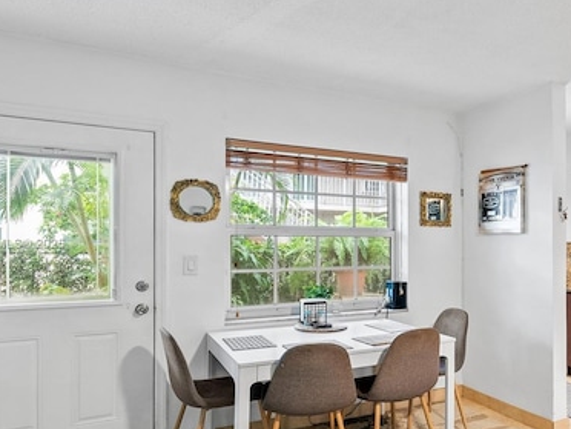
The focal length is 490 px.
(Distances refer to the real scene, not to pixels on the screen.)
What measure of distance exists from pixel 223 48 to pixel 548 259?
2.55 meters

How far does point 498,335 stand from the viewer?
11.8 feet

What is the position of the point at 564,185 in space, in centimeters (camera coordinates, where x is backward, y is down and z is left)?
(-327, -22, -200)

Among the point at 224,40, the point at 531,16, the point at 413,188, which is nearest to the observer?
the point at 531,16

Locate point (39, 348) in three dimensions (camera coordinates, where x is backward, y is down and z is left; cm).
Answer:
(-295, 76, 136)

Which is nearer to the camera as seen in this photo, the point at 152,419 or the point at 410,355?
the point at 410,355

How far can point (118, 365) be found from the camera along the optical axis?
10.1 feet

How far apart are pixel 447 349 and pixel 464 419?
2.18 ft

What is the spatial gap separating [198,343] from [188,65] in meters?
1.78

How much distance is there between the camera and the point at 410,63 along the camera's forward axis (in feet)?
10.1

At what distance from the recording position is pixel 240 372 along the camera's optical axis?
2.42 meters

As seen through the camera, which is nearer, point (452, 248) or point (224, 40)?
point (224, 40)

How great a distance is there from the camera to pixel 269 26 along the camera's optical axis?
2704 mm

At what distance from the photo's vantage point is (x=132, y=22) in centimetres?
275

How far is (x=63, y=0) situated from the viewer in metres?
2.56

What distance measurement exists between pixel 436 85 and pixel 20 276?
2891 mm

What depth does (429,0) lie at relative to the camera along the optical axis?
90.0 inches

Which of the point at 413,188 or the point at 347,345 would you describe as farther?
the point at 413,188

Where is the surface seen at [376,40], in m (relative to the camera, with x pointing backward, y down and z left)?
(-2.77, -0.98, -0.53)

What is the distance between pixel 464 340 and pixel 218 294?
1.68m

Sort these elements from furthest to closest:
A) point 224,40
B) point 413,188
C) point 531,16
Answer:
point 413,188 → point 224,40 → point 531,16

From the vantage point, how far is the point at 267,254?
3.57 meters

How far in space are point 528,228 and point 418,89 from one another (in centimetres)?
131
